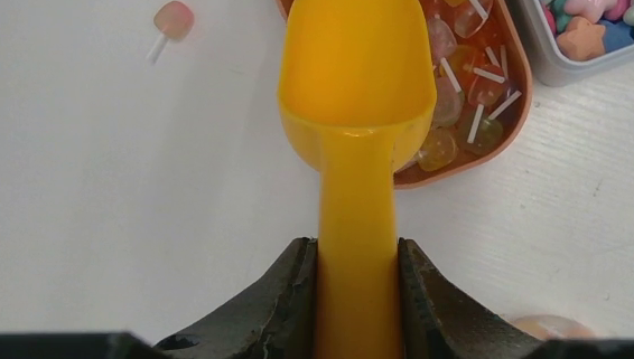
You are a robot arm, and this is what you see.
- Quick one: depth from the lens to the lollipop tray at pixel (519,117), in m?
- About 0.223 meters
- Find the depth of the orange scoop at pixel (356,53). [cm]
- About 16.0 centimeters
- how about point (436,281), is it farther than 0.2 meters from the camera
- No
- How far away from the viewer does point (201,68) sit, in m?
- About 0.317 meters
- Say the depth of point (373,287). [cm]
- About 11.8 centimeters
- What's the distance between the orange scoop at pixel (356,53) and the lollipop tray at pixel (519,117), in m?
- About 0.104 meters
